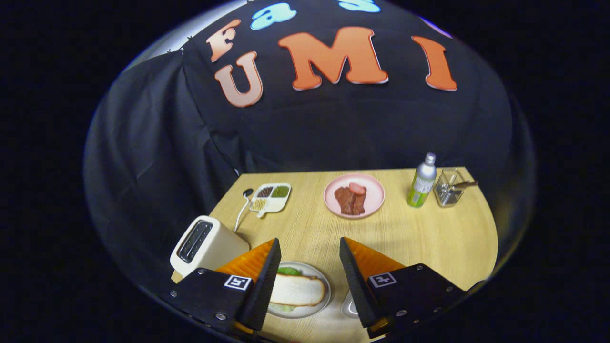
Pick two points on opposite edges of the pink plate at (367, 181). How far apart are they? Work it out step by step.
Real size ≈ 20.4 cm
Edges: (323, 196), (384, 196)
Size in the image = 384 − 323 = 61 px
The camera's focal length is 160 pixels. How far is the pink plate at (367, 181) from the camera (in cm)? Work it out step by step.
Depth = focal length × real size ÷ size in the image = 160 × 20.4 ÷ 61 = 53.5 cm
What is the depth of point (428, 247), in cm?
28.3
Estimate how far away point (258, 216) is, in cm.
50.7
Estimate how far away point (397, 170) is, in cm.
57.7
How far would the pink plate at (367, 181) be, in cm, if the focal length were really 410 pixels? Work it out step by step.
Depth = focal length × real size ÷ size in the image = 410 × 20.4 ÷ 61 = 137.1 cm
